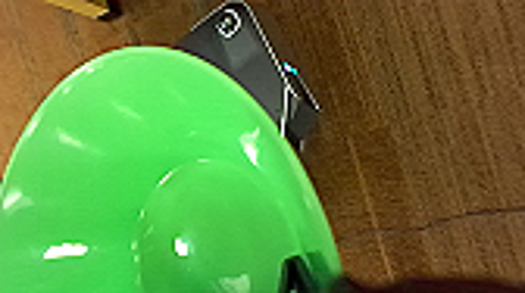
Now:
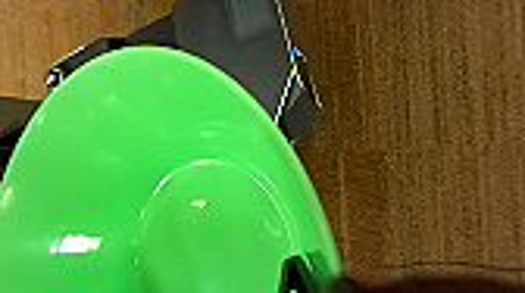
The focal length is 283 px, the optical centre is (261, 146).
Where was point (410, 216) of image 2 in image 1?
[426, 180]
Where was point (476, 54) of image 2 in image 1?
[453, 21]
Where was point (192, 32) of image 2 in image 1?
hidden
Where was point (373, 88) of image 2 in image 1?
[364, 73]
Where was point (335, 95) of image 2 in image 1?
[332, 86]
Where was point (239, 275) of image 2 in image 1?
hidden
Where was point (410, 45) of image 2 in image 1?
[390, 24]
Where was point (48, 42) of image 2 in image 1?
hidden
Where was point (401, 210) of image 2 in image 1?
[416, 176]
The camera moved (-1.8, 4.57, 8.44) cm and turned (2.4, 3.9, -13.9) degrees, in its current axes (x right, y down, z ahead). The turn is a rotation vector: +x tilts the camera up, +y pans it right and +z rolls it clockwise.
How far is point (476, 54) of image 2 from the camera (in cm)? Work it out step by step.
Same point in image 1: (453, 21)
Lens distortion: small
Without the rotation = (453, 21) rotated by (-2.4, -3.9, 13.9) degrees = (445, 84)
Parallax in x = 445 − 476 = -31 px
Pixels from centre = 445 − 261 = 184 px
Depth = (focal length × move right − pixels from centre × move ahead) ÷ parallax = (283 × (-1.8) − 184 × 8.44) ÷ (-31) = (-509.4 − 1552.96) ÷ (-31) = -2062.36 ÷ (-31) = 66.5 cm
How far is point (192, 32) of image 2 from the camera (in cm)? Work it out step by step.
Same point in image 1: hidden, so can't triangulate
Estimated depth ≈ 57.3 cm
